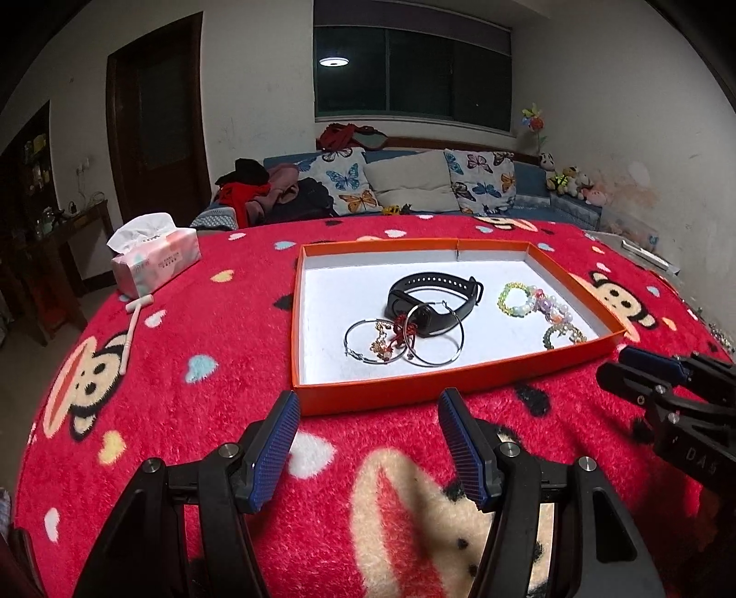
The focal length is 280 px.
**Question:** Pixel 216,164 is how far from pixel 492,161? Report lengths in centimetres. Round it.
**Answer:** approximately 200 centimetres

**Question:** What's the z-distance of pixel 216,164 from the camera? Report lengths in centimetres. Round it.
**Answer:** approximately 158 centimetres

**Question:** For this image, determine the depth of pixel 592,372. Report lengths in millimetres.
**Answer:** approximately 195 millimetres

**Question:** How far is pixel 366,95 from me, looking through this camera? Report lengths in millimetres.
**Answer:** approximately 2029 millimetres

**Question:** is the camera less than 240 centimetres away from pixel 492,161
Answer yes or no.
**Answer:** yes

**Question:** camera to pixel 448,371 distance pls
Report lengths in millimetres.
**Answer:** approximately 159 millimetres

